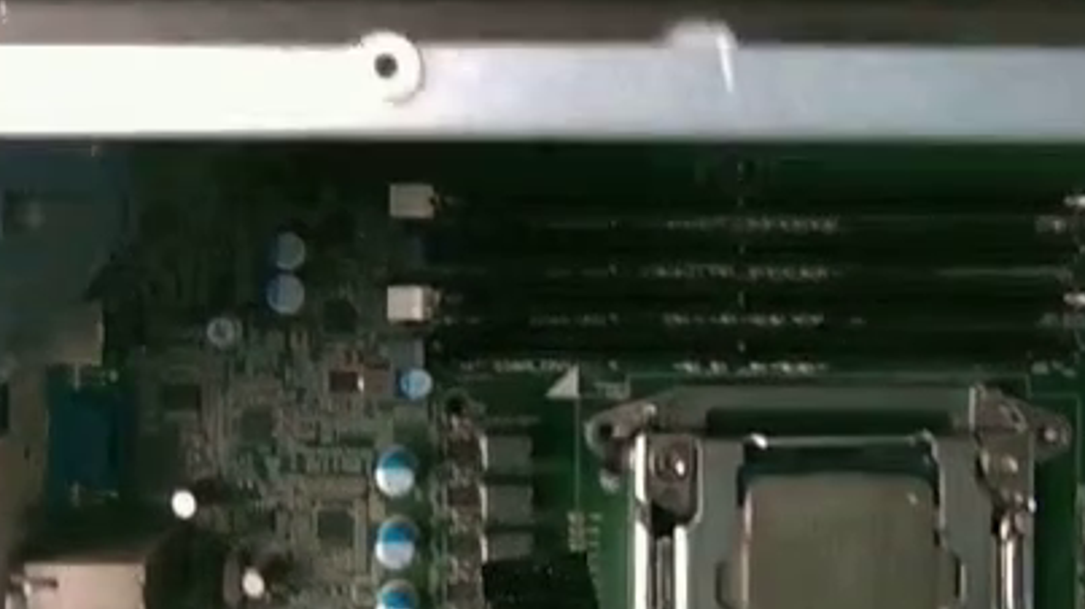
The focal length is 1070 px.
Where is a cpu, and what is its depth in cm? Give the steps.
Location: (844, 567)
Edge pixels: (741, 572), (943, 587)
Apparent size = √((943 − 741)² + (587 − 572)²) = 203 px
True size ≈ 4.2 cm
Depth = focal length × true size / apparent size = 1070 × 4.2 / 203 = 22.1 cm
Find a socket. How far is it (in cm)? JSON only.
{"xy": [655, 542], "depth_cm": 22.3}
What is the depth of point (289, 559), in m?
0.227
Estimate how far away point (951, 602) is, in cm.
21.9
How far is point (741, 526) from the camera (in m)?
0.219
